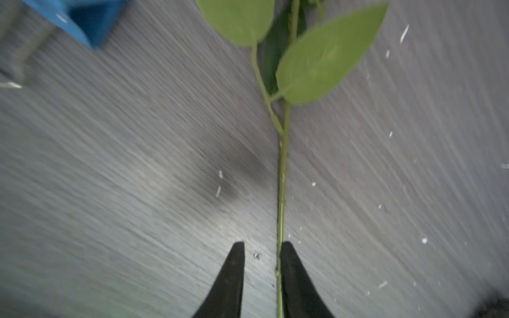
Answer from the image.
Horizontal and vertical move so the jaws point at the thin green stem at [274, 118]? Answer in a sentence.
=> The move is 1.0 centimeters to the right and 5.5 centimeters up.
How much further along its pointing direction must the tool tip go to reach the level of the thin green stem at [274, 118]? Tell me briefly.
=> 5.0 centimeters in the pointing direction.
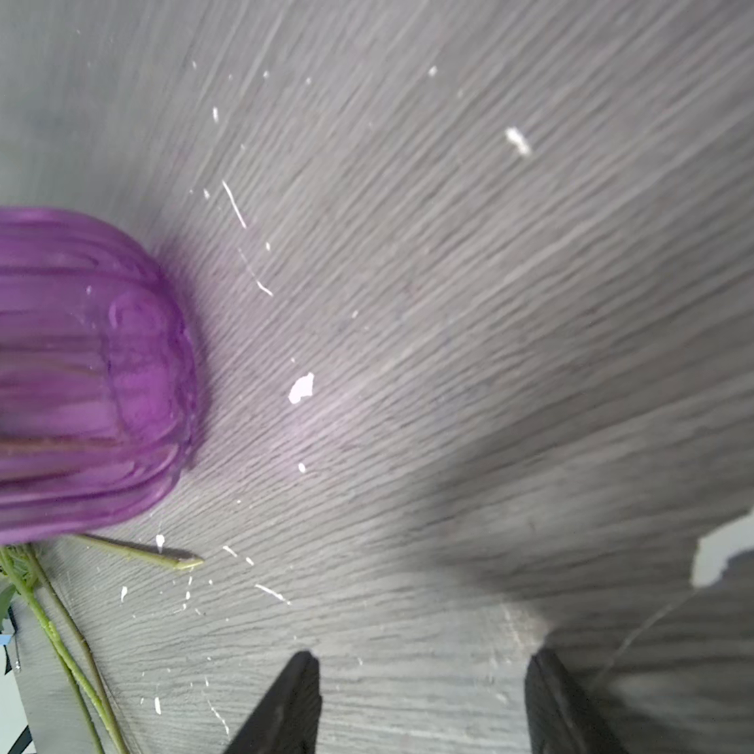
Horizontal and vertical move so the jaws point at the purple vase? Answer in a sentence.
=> The move is 11.7 centimeters to the left and 3.8 centimeters up.
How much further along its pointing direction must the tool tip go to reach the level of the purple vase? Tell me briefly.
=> 5.6 centimeters in the pointing direction.
